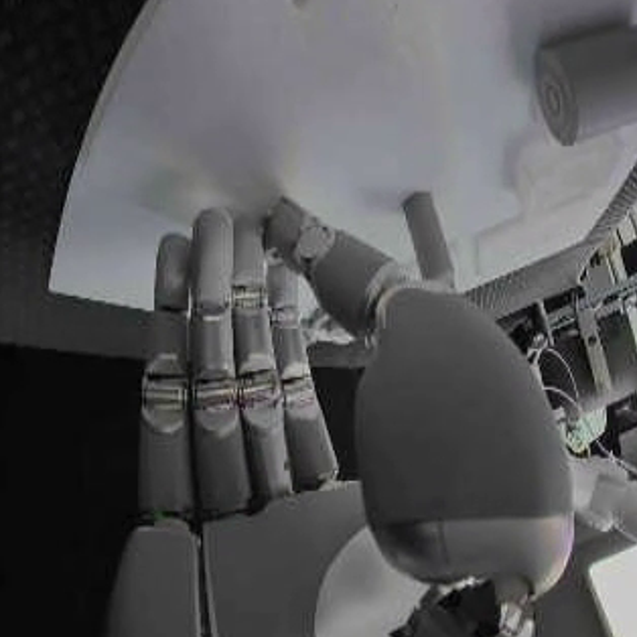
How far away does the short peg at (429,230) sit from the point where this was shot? Around 120 mm.
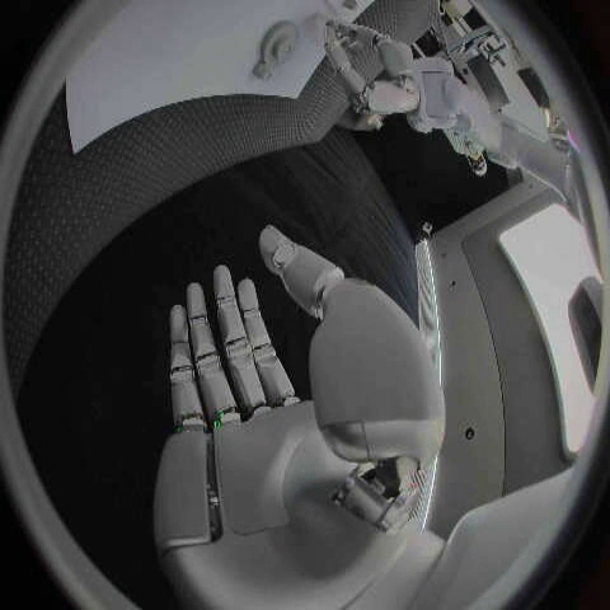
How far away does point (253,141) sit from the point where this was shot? Around 301 mm.
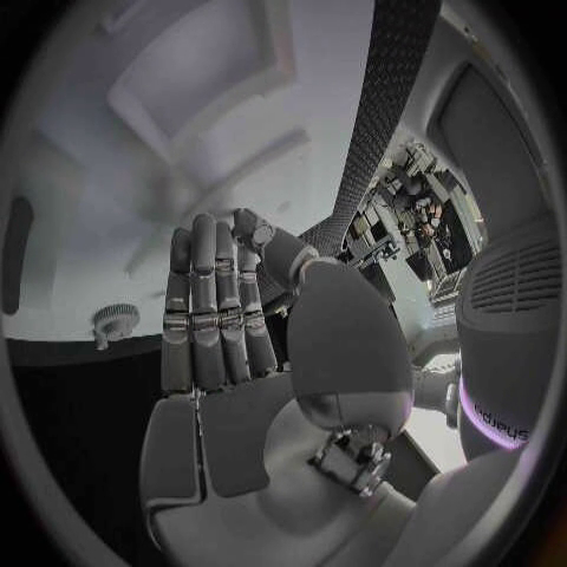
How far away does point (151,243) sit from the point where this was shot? Around 101 mm.
